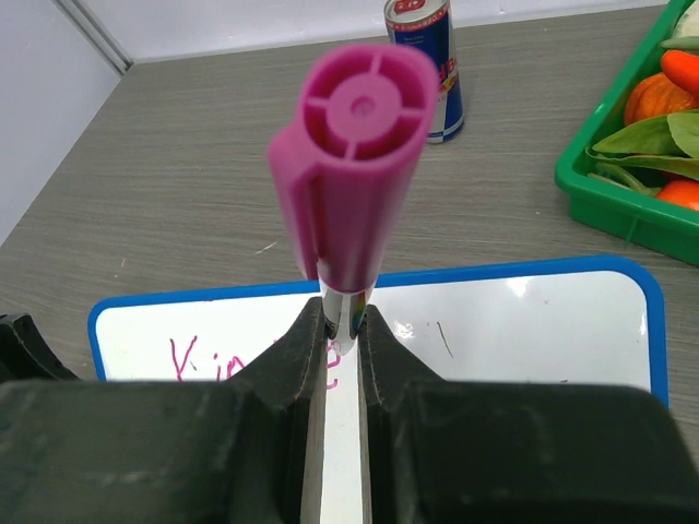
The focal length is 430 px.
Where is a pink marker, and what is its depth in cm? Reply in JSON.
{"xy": [343, 161], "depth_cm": 4.4}
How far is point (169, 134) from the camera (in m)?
0.586
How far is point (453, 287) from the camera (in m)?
0.202
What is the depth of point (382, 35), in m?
0.558
